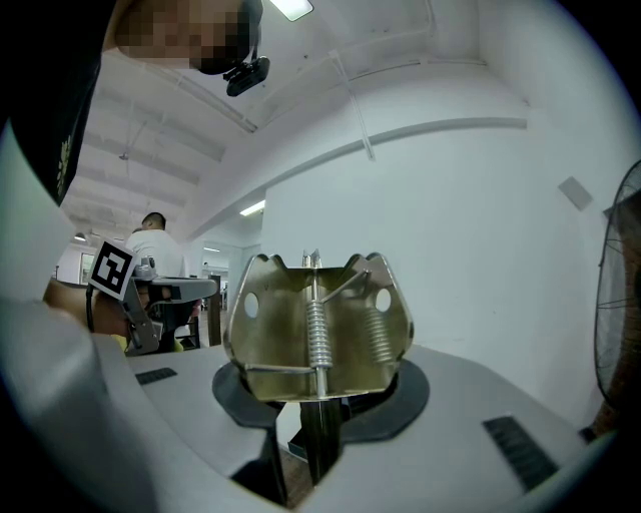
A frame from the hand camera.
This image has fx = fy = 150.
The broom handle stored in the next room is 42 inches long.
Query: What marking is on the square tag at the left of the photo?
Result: It has a black and white blocky pattern, like a printed square marker code.
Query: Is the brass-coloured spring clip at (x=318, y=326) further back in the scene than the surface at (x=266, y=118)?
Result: no
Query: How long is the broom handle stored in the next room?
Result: The broom handle is 42 inches long.
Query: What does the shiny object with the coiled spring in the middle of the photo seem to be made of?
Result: Shiny metal
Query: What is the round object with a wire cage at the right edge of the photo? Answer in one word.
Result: Fan
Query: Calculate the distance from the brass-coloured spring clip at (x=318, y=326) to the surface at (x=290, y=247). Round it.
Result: 105 cm
